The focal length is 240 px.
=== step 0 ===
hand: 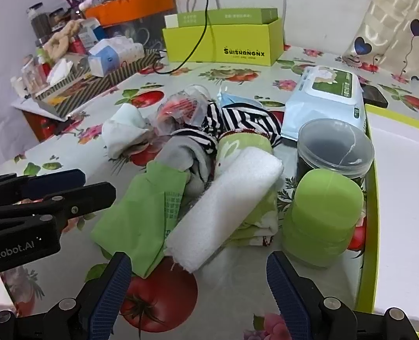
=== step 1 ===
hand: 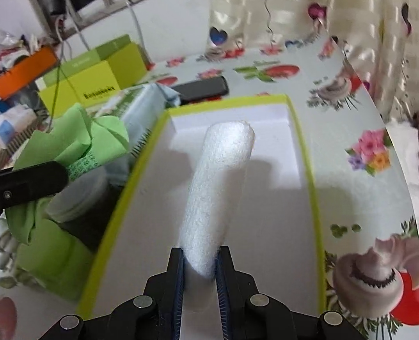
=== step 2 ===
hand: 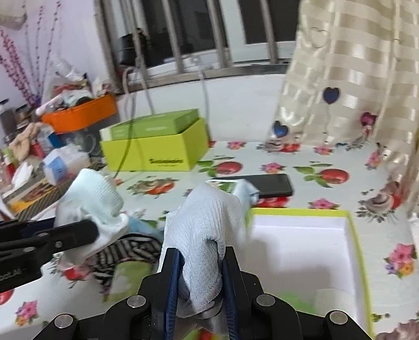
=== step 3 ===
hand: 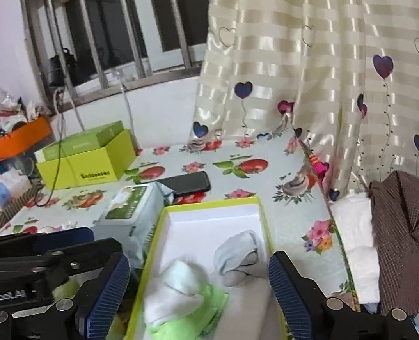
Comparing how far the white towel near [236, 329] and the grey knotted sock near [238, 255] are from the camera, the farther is the grey knotted sock.
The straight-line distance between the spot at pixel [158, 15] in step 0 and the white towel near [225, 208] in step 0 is 73.8 cm.
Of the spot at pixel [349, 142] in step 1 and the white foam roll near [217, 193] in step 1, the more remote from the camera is the spot at pixel [349, 142] in step 1.
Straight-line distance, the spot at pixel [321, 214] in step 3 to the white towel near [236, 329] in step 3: 20.4 cm.
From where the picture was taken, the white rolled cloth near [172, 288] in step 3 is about 22.6 cm away.
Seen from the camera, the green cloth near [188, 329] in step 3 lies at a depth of 20.6 cm.
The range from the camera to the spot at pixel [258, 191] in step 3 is 44.1 cm.
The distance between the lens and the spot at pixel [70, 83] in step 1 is 48.3 cm.
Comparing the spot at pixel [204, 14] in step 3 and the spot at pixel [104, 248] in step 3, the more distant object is the spot at pixel [204, 14] in step 3.
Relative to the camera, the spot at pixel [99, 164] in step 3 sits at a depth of 55.9 cm.
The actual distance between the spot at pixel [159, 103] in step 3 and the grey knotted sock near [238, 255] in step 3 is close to 53.6 cm.
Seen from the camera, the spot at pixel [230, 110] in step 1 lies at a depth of 28.4 cm.
